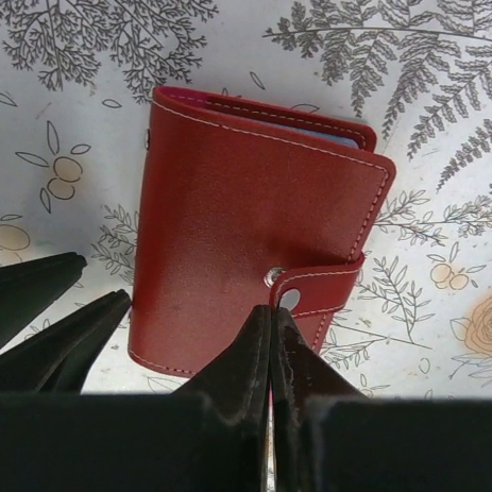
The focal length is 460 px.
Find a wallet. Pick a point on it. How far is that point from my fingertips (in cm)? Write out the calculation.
Where the fingertips would meet: at (271, 317), depth ≈ 14.9 cm
Wallet: at (268, 181), depth ≈ 14.4 cm
Ahead = object depth − fingertip depth = 14.4 − 14.9 = -0.5 cm
Right of the fingertips ≈ -0.1 cm
Down from the fingertips ≈ -4.3 cm
Distance = √(ahead² + right² + down²) = √((-0.5)² + (-0.1)² + (-4.3)²) = 4.3 cm
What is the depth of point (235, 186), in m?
0.145
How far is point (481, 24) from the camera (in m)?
0.143
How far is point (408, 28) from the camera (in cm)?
14.1
